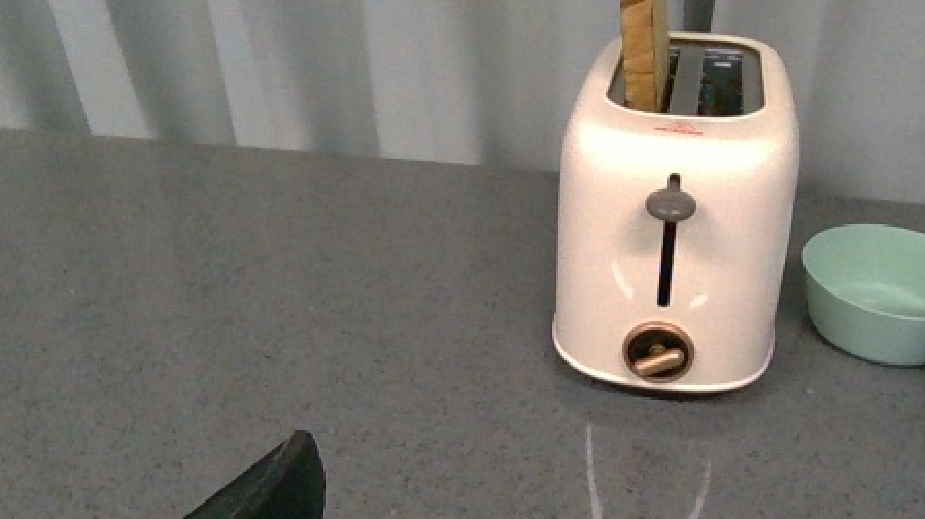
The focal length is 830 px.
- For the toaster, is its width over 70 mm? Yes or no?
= Yes
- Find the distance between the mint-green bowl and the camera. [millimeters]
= 588
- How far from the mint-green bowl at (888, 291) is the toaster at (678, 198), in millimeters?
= 269
